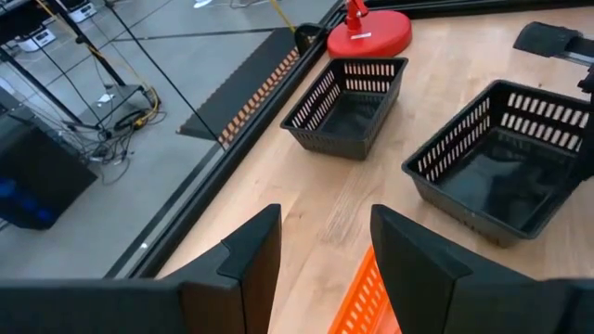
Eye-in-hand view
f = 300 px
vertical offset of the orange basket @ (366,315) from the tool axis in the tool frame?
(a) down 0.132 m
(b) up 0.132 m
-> a
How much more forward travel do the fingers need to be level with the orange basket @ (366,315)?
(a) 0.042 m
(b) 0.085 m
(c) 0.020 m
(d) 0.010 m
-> b
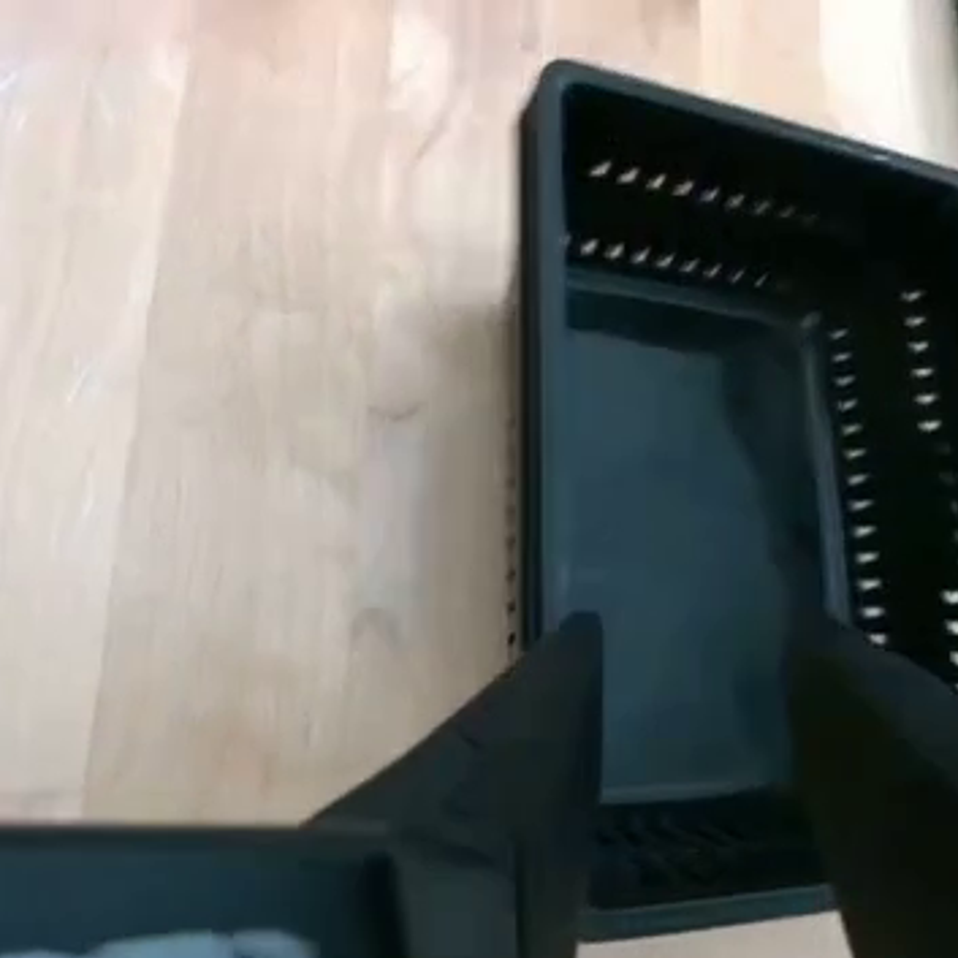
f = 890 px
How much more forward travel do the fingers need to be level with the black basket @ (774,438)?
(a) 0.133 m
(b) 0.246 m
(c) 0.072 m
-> a
